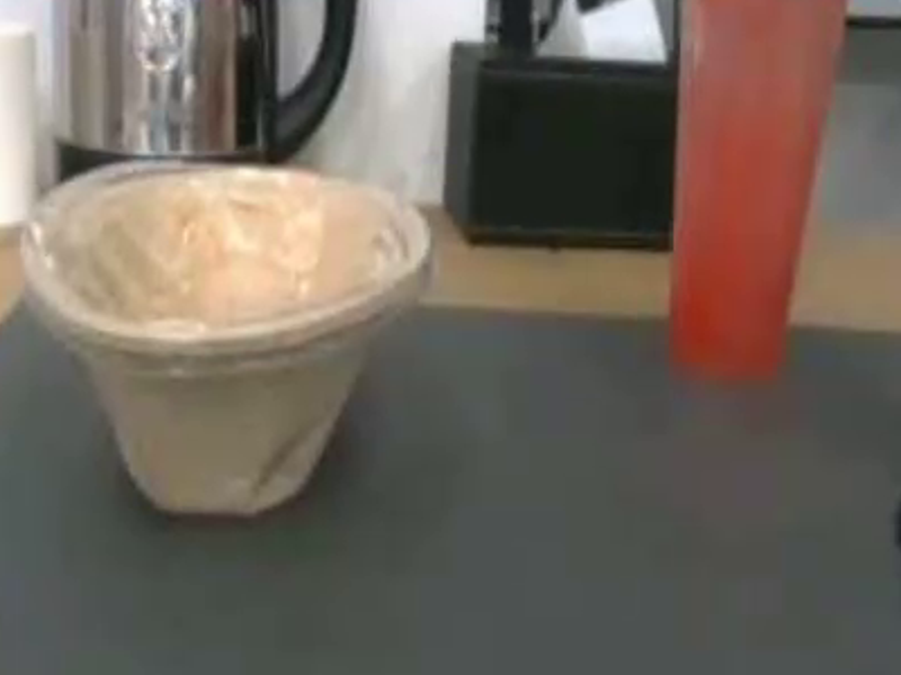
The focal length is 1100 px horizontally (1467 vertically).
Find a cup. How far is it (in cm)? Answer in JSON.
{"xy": [757, 43], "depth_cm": 48.8}
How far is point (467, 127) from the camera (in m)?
0.76
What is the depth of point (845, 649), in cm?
33.1
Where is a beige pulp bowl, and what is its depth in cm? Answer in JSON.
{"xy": [210, 286], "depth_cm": 49.0}
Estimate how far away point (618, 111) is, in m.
0.74
